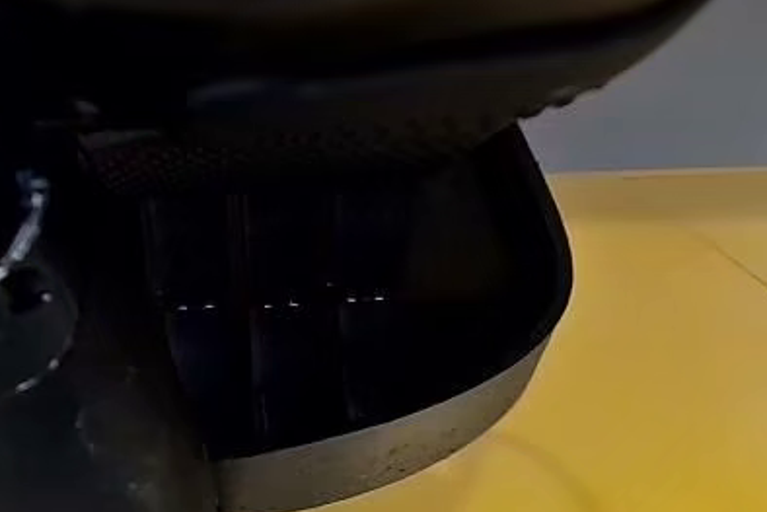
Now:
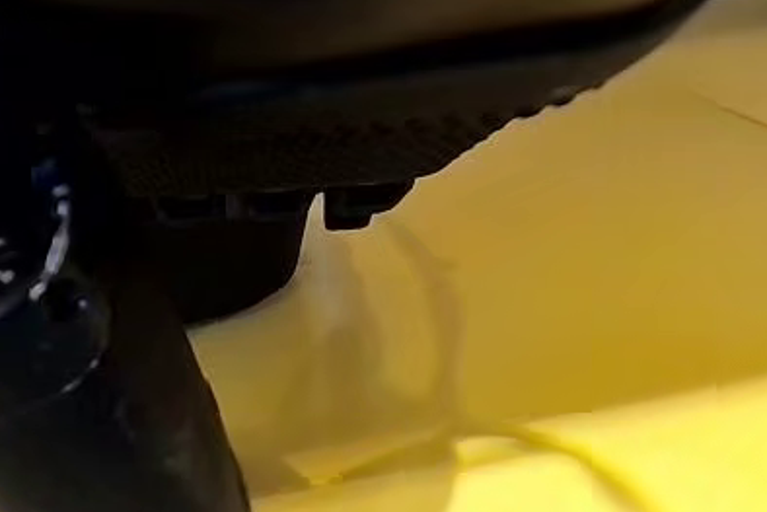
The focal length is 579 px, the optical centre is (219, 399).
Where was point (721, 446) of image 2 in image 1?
out of view
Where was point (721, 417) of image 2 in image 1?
out of view
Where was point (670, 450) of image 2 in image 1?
out of view
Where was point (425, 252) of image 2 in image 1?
hidden
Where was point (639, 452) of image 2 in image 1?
out of view
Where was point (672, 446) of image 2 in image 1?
out of view
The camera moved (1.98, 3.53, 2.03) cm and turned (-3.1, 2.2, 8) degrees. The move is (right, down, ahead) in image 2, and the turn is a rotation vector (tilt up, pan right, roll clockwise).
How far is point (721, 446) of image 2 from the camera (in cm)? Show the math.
In image 1: out of view, so can't triangulate
Estimated depth ≈ 13.6 cm
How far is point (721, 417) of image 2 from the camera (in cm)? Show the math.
In image 1: out of view, so can't triangulate
Estimated depth ≈ 14.2 cm
